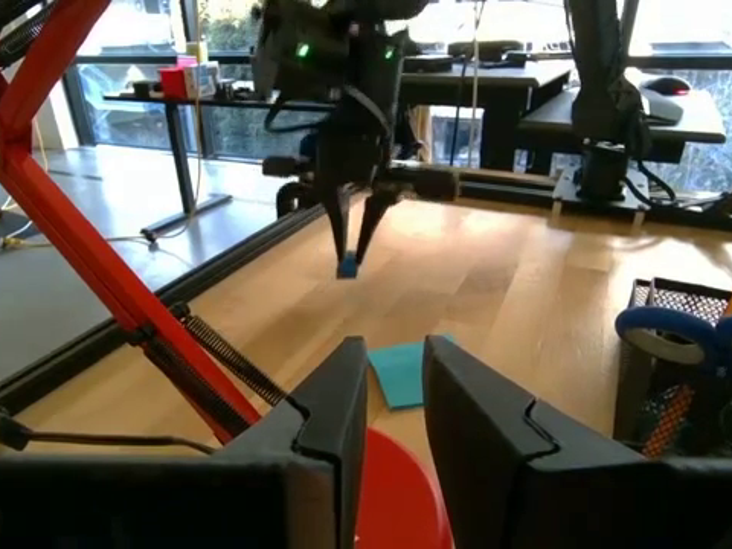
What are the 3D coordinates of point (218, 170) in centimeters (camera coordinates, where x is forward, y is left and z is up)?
(381.6, 115.4, 81.4)

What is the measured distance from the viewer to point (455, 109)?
3.568ft

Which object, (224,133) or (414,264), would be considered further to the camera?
(224,133)

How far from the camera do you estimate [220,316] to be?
48.4 cm

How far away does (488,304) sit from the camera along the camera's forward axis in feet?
1.64

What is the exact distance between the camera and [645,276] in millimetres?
549

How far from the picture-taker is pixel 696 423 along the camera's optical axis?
0.982 feet

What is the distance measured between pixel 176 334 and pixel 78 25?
0.13 metres

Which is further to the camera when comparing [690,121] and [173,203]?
[173,203]

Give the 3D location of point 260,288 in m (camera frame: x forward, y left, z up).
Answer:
(0.532, 0.116, -0.016)

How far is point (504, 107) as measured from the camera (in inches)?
40.98

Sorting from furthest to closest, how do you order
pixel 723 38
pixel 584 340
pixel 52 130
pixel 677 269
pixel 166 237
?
pixel 52 130 > pixel 166 237 > pixel 723 38 > pixel 677 269 > pixel 584 340

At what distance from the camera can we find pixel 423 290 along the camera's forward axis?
526 millimetres

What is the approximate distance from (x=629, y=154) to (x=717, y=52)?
2.42 meters

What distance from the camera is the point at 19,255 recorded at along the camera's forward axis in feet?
9.15

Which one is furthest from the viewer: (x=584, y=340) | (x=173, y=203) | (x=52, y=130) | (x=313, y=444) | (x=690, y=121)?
(x=52, y=130)

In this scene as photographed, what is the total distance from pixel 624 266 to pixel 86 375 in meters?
0.56

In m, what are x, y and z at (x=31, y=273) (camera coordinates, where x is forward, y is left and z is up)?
(2.584, 1.816, 0.004)

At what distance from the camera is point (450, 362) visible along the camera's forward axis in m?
0.09

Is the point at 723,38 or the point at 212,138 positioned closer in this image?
the point at 723,38

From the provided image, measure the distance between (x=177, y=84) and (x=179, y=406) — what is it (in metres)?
2.46

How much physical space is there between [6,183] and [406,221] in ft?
1.73

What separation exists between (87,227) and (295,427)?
0.22 meters
